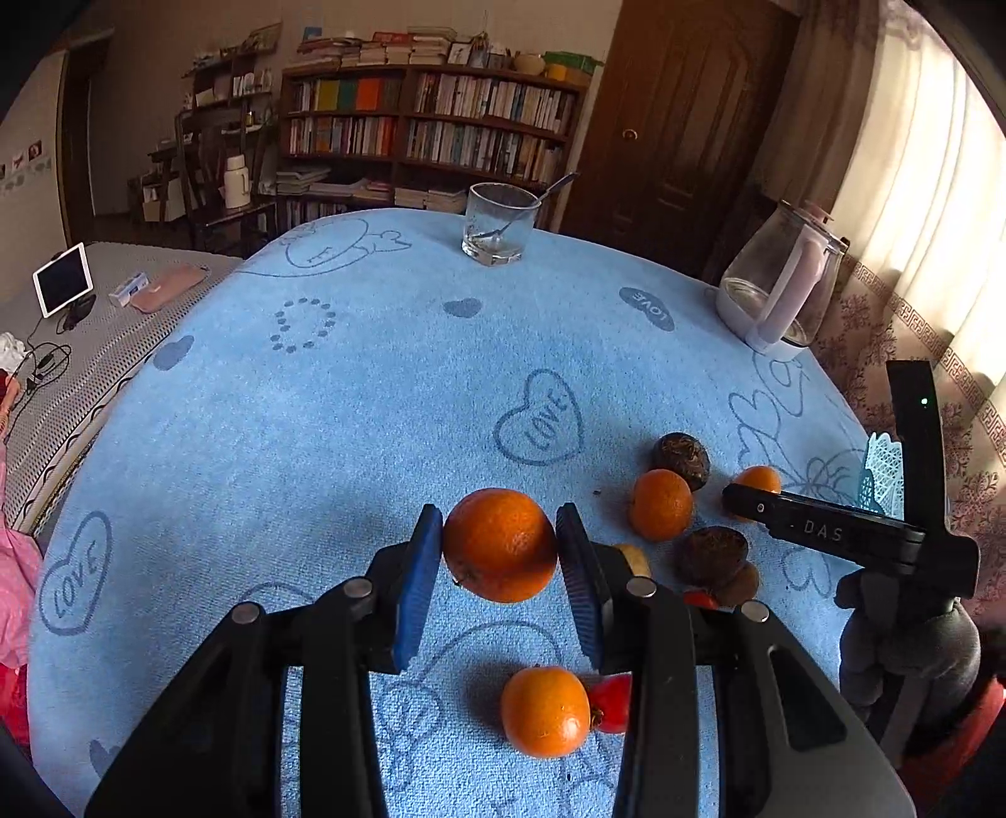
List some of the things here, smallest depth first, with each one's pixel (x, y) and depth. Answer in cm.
1. red tomato: [609, 700], 12.2 cm
2. red tomato: [696, 598], 16.1 cm
3. glass electric kettle: [775, 294], 33.5 cm
4. clear drinking glass: [500, 217], 35.6 cm
5. white thermos: [236, 178], 117.0 cm
6. wooden bookshelf: [397, 168], 163.8 cm

